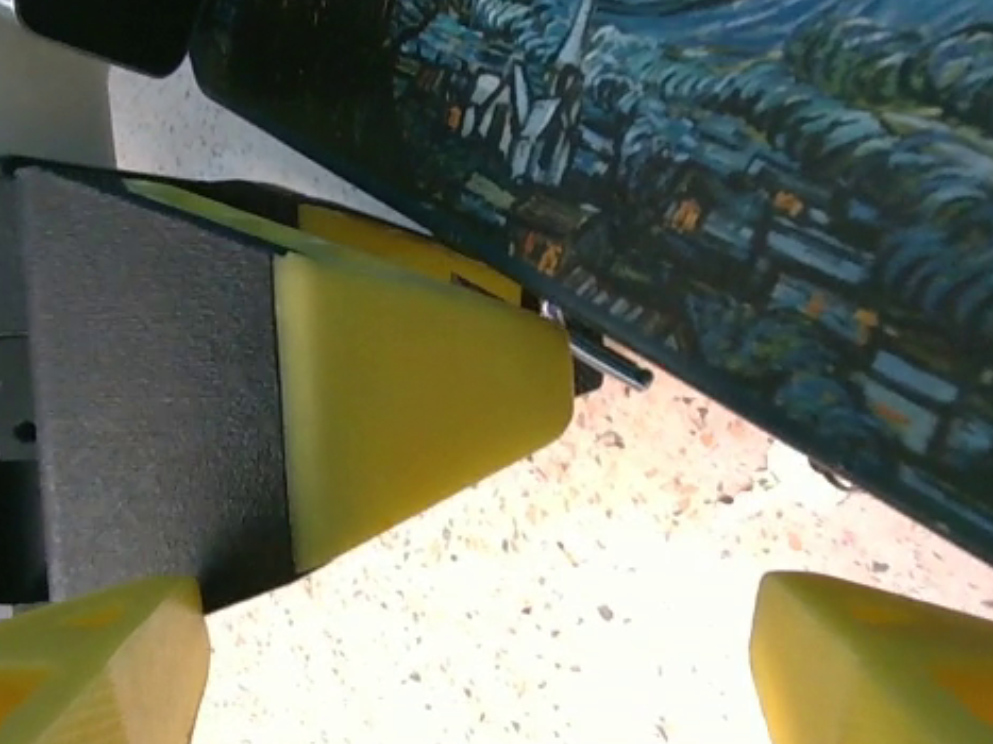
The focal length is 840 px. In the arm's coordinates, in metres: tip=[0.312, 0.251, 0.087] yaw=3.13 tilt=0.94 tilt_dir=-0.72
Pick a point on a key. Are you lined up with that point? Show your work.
Key: at (600, 362)
Going straight down, the gripper lands at: (794, 525)
Error right in the image ≈ -0.020 m
Error up in the image ≈ 0.029 m
Image right, in the arm's axes = (cos(yaw), sin(yaw)) = (cos(3.13), sin(3.13)) = (-1.000, 0.012)
Image up, in the arm's axes = (-sin(yaw), cos(yaw)) = (-0.012, -1.000)
Move = error right · image right + error up · image up = -0.020 · (-1.000, 0.012) + 0.029 · (-0.012, -1.000) = (0.020, -0.029) m
Goal = tip + move = (0.312, 0.251) + (0.020, -0.029) = (0.332, 0.222) m
Distance to move = √(0.020² + (-0.029)²) = 0.035 m
Lined up (within 0.02 m)? 0.035 ≥ 0.02, so no
